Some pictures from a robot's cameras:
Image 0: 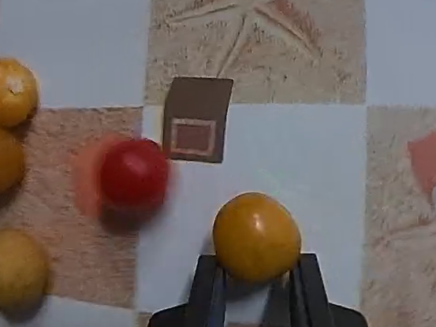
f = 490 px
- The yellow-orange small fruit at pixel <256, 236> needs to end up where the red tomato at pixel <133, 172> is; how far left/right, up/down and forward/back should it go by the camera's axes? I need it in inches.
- left: 1.2 inches, then up: 0.5 inches, then forward: 0.4 inches
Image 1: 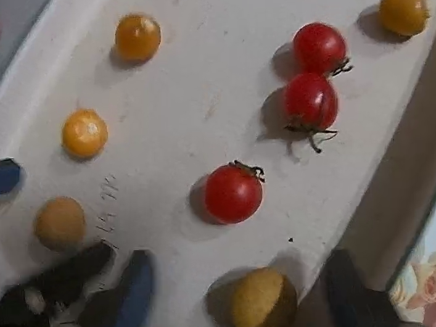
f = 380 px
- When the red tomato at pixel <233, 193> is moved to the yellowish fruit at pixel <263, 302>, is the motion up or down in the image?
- down
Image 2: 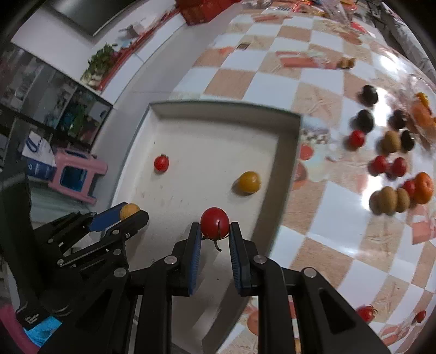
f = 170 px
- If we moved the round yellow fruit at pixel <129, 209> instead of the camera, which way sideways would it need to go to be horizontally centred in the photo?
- right
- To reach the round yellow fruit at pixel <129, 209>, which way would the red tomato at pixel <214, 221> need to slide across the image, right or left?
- left
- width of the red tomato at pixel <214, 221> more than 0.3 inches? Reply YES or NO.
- YES
